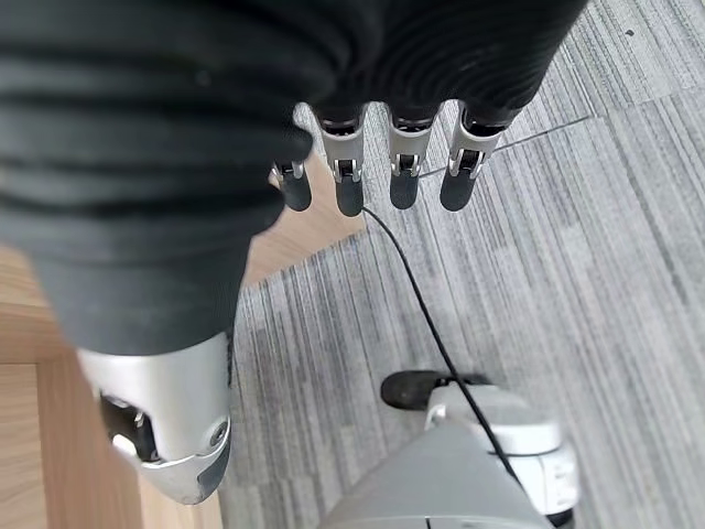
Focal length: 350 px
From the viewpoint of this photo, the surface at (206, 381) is 7.7cm away.
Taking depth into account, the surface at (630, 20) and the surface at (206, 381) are 90.2cm apart.
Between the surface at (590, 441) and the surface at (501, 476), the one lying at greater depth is the surface at (590, 441).
